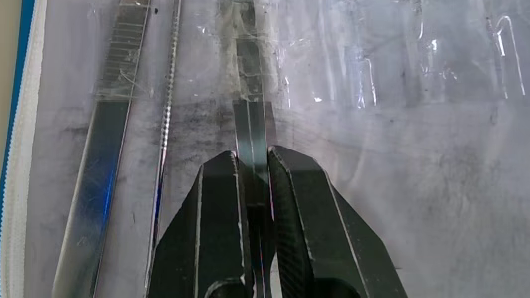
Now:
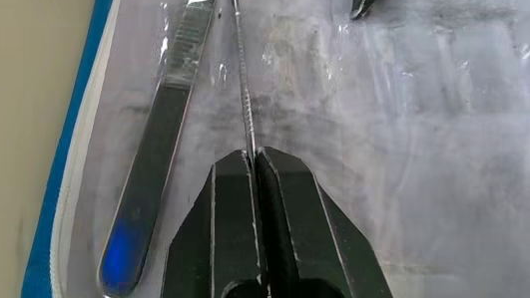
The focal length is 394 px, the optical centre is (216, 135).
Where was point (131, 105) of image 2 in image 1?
[69, 126]
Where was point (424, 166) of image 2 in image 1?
[379, 161]
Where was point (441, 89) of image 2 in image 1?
[404, 70]
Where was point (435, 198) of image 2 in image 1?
[389, 193]
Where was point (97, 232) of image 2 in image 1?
[49, 259]
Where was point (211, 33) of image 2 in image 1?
[147, 31]
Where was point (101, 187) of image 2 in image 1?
[48, 215]
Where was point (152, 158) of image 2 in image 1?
[94, 182]
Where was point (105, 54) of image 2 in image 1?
[32, 74]
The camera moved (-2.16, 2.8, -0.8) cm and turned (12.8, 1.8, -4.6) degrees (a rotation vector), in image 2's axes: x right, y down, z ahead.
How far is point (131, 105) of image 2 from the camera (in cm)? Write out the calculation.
Match in image 1: (69, 126)
Lens distortion: small
Without the rotation = (69, 126) rotated by (-12.8, -1.8, 4.6) degrees = (50, 203)
Shift in y = 203 − 105 = 98 px
Pixels from centre = 203 − 135 = 68 px
Depth = (focal length × move down − pixels from centre × move ahead) ÷ shift = (394 × 2.8 − 68 × (-0.8)) ÷ 98 = (1103.2 − (-54.4)) ÷ 98 = 1157.6 ÷ 98 = 11.8 cm
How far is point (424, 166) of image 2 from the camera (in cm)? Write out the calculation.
Match in image 1: (379, 161)
Lens distortion: small
Without the rotation = (379, 161) rotated by (-12.8, -1.8, 4.6) degrees = (365, 264)
Shift in y = 264 − 166 = 98 px
Pixels from centre = 264 − 135 = 129 px
Depth = (focal length × move down − pixels from centre × move ahead) ÷ shift = (394 × 2.8 − 129 × (-0.8)) ÷ 98 = (1103.2 − (-103.2)) ÷ 98 = 1206.4 ÷ 98 = 12.3 cm
